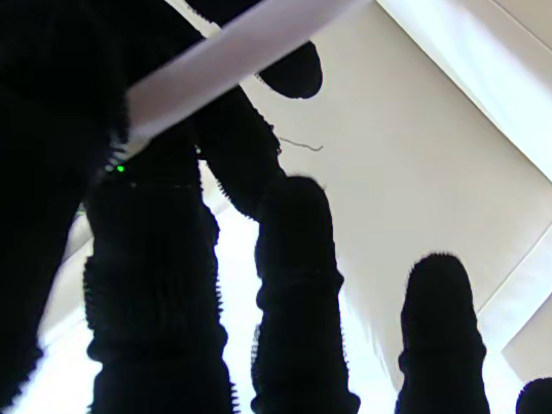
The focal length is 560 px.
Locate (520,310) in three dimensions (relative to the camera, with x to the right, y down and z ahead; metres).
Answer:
(0.206, 0.087, 0.464)

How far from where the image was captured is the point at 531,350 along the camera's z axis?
45.5 centimetres

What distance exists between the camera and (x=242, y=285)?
58.1 centimetres

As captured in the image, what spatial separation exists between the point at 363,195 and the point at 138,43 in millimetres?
412

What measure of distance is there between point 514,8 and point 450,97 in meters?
0.095

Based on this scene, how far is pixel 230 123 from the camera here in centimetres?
15.6

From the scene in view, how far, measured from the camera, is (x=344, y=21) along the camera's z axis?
0.591 m

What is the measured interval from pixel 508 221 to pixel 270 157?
1.272 feet

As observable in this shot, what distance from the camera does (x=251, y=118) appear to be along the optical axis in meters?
0.159

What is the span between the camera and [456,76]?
1.727 ft

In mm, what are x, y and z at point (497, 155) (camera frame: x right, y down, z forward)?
(199, -46, 501)

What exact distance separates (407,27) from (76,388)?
531 millimetres

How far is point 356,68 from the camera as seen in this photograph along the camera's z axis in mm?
575

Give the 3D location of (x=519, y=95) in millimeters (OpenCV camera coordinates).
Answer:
(214, -98, 489)

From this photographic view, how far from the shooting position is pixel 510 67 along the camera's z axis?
0.494 m

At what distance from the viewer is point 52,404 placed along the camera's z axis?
0.647m

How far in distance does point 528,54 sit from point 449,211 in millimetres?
153
